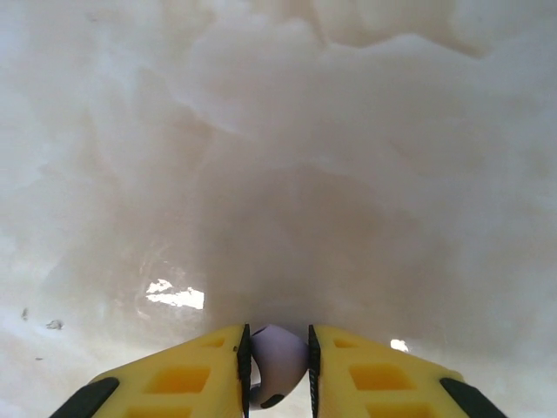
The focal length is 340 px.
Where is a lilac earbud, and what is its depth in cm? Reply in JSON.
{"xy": [279, 353], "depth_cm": 8.9}
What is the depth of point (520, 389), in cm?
9.3
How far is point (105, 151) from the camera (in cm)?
8.9
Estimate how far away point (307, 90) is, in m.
0.08
